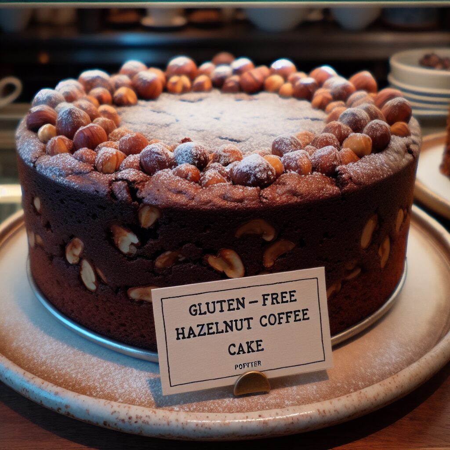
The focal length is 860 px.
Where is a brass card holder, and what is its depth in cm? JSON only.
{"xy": [251, 383], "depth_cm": 39.7}
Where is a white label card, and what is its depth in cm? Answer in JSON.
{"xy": [242, 329], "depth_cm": 39.4}
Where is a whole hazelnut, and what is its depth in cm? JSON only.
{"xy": [71, 121], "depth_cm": 44.4}
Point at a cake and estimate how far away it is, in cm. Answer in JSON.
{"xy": [213, 185], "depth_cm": 39.7}
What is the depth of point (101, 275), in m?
0.421
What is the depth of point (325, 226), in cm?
40.6
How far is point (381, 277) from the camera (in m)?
0.451
